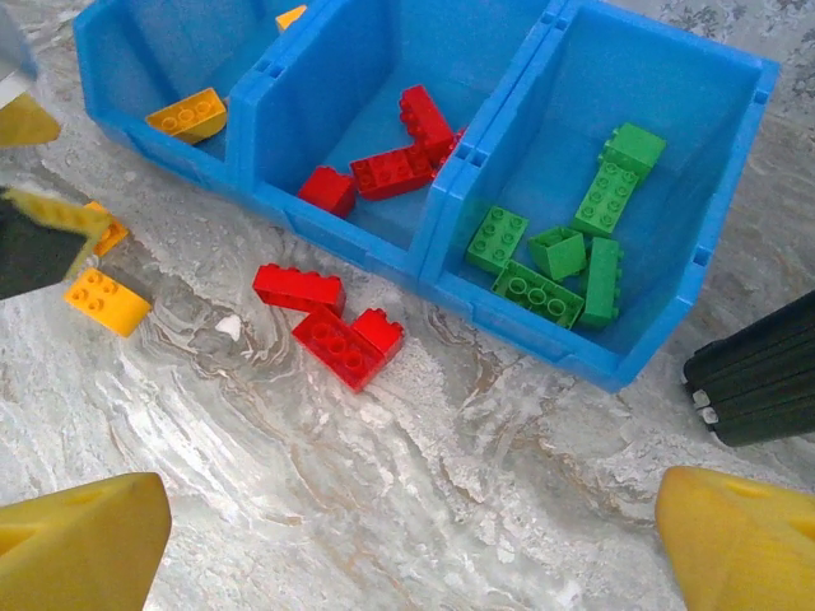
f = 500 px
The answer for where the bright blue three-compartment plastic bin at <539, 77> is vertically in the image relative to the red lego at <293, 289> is up.
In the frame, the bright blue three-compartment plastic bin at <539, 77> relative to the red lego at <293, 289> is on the right.
